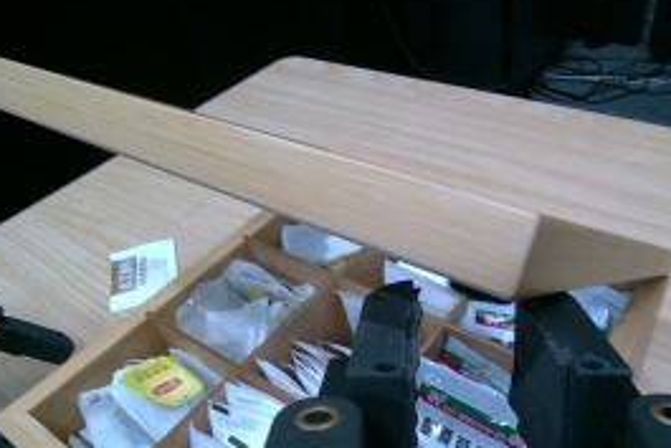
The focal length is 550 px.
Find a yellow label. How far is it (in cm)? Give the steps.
Pixel: (160, 380)
Edge pixels: (150, 398), (178, 362)
Size in pixels = √((178 - 150)² + (398 - 362)²) = 46 px
Real size ≈ 2.2 cm
Distance = focal length × real size / size in pixels = 550 × 2.2 / 46 = 26.3 cm
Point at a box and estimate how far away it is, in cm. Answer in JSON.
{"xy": [39, 421], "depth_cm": 25.0}
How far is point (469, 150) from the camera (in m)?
0.504
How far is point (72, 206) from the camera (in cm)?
50.3
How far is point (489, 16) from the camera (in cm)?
167.3
